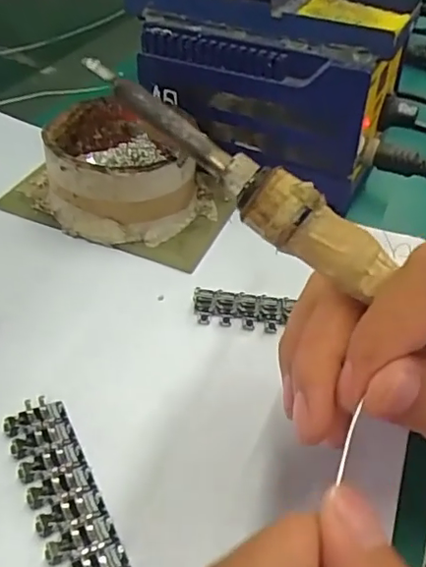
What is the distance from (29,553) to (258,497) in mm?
83

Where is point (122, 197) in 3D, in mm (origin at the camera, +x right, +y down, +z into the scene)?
(-46, -44, 292)

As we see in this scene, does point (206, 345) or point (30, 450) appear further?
point (206, 345)

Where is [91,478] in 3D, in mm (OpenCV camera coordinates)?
(-46, 73, 212)

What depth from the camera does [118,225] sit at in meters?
0.303

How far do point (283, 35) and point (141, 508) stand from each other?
24.7 centimetres

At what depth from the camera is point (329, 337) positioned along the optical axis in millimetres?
178

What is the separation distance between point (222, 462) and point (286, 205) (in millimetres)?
110

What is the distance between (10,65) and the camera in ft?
1.549

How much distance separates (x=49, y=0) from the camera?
0.727 m

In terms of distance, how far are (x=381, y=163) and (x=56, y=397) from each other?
22.3cm

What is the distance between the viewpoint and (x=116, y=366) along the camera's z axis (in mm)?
255

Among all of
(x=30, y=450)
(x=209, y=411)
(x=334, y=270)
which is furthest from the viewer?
(x=209, y=411)

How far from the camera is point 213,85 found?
0.326 metres

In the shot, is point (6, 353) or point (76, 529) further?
point (6, 353)

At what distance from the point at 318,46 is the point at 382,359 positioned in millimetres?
205

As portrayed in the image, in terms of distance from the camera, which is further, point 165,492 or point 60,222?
point 60,222

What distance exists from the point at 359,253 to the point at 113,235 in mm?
170

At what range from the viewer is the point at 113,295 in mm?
286

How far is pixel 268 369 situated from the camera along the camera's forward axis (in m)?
0.257

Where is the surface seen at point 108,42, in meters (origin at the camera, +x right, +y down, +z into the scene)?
(-0.094, -0.217, 0.518)

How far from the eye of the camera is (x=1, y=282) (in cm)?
28.9

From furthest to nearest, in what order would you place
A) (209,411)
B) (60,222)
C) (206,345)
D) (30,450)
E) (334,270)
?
1. (60,222)
2. (206,345)
3. (209,411)
4. (30,450)
5. (334,270)
